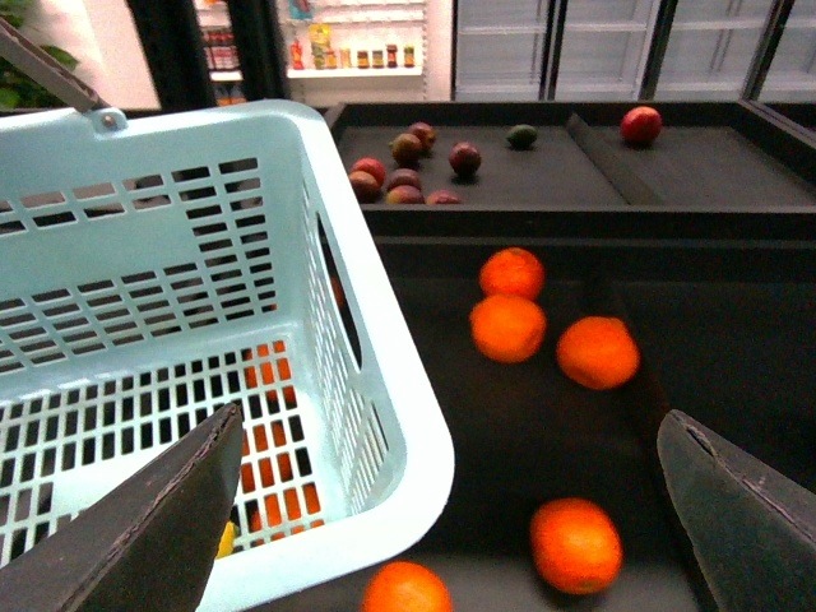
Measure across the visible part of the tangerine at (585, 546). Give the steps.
Physical span: about 7.7 cm
Edges: (531, 546), (621, 546)
Span in the image = 621 - 531 = 90 px
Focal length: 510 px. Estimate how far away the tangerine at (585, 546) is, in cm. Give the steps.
Distance = focal length * physical span / span in the image = 510 * 7.7 / 90 = 43.6 cm
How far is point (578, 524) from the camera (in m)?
0.44
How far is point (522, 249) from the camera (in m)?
0.77
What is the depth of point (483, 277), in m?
0.76
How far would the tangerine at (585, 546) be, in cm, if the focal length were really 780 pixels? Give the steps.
Distance = focal length * physical span / span in the image = 780 * 7.7 / 90 = 66.7 cm
